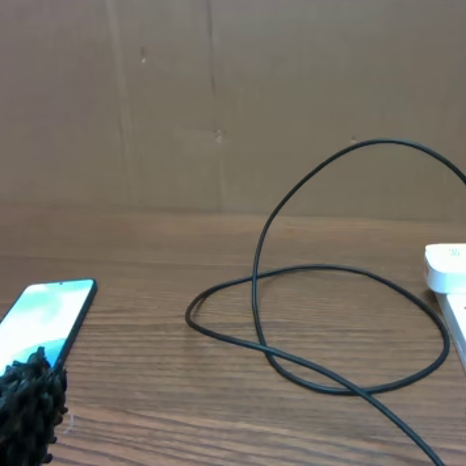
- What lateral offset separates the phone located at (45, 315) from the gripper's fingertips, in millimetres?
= left by 230
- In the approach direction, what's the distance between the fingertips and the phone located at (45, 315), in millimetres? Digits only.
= 266
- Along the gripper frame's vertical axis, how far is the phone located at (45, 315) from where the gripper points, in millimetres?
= down by 178
